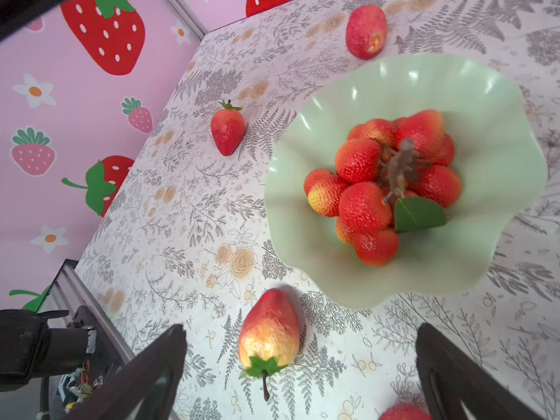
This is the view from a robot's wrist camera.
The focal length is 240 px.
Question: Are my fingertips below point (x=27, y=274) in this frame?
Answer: Yes.

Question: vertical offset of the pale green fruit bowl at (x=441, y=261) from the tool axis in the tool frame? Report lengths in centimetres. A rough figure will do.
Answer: Down 3 centimetres.

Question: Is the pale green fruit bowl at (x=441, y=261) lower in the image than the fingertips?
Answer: No.

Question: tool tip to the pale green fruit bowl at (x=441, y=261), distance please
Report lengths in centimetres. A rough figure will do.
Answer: 13 centimetres.

